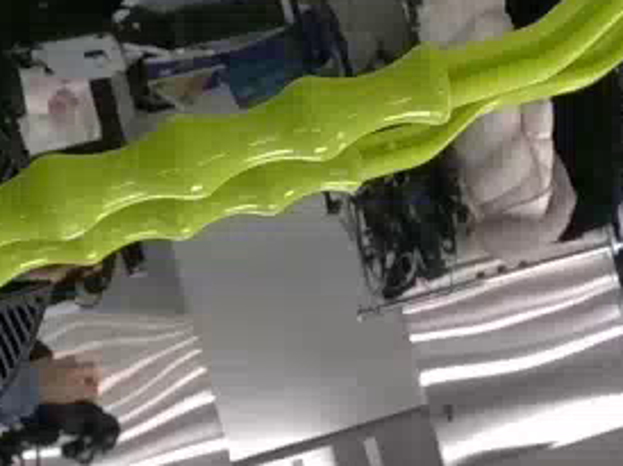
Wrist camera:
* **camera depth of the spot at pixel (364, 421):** 13.1 ft
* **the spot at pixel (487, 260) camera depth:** 12.2 ft
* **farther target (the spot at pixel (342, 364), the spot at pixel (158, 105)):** the spot at pixel (158, 105)
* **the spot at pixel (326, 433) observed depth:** 13.0 ft
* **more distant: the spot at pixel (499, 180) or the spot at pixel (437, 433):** the spot at pixel (437, 433)
